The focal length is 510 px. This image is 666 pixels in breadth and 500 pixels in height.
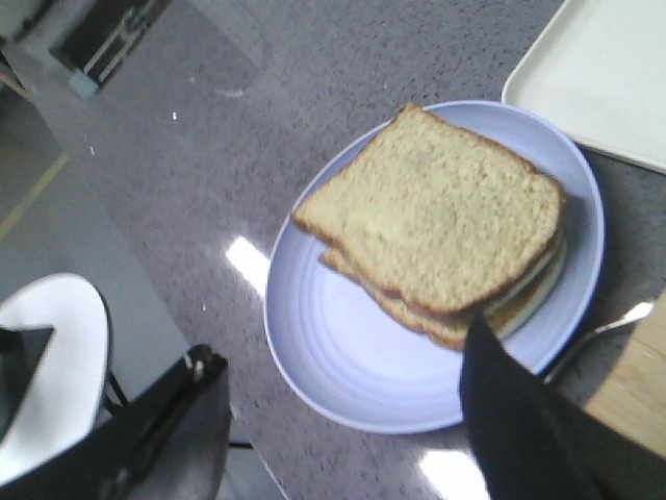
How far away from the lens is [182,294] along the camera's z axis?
480 millimetres

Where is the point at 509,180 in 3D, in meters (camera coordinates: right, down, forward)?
(0.091, -0.029, 0.262)

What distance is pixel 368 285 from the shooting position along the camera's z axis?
316mm

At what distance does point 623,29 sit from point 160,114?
1.837 feet

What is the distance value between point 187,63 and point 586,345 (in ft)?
2.11

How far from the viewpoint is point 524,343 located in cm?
26.9

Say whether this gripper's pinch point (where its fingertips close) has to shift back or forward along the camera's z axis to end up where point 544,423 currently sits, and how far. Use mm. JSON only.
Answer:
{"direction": "back", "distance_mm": 39}

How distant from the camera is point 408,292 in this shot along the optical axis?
258mm

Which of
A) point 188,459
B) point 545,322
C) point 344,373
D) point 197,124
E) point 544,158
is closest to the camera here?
point 188,459

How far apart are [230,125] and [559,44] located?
346 millimetres

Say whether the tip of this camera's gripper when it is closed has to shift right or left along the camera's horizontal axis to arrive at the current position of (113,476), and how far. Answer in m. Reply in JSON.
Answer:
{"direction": "left", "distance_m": 0.031}

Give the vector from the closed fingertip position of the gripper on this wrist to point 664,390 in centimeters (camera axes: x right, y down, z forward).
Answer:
(13.5, 3.1, 9.7)

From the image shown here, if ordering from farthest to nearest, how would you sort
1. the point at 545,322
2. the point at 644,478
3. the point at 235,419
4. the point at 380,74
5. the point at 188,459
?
the point at 380,74, the point at 235,419, the point at 545,322, the point at 188,459, the point at 644,478

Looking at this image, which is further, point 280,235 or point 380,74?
point 380,74

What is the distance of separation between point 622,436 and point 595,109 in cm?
27.5

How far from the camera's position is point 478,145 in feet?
0.93

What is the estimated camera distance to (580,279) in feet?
0.85

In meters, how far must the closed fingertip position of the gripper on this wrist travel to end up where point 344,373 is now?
0.21

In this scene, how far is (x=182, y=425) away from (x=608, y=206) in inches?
10.25

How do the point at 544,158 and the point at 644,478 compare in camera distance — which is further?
the point at 544,158

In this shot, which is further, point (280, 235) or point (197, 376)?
point (280, 235)

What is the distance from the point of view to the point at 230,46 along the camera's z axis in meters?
0.66

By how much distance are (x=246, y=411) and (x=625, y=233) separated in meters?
0.27

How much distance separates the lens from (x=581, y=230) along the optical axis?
0.850 feet

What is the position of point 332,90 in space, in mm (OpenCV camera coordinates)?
(3, -138, 480)

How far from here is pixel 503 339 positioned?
27.7 centimetres

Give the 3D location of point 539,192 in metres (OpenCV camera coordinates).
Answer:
(0.102, -0.022, 0.251)
